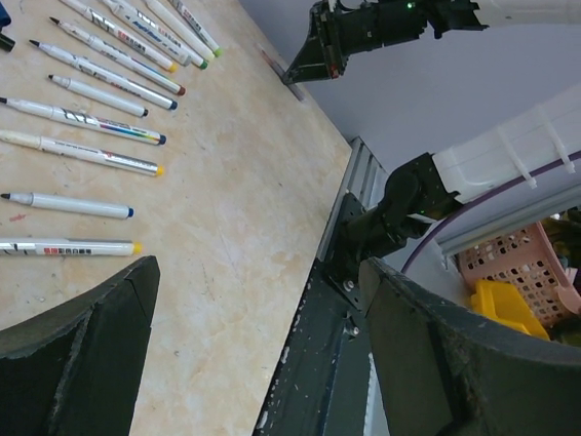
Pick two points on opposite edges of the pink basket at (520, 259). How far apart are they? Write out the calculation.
Physical span ~ 18.3 cm
Opposite edges: (497, 238), (538, 319)
Span in pixels = sqrt((538 - 497)**2 + (319 - 238)**2) = 91 px
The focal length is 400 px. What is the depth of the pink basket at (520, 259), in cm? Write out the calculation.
Distance from the camera = focal length * physical span / span in pixels = 400 * 18.3 / 91 = 80.4 cm
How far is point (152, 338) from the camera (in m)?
0.28
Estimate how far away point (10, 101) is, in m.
0.27
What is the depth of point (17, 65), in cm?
29.4
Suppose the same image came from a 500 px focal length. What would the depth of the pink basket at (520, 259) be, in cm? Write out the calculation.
Distance from the camera = focal length * physical span / span in pixels = 500 * 18.3 / 91 = 100.5 cm
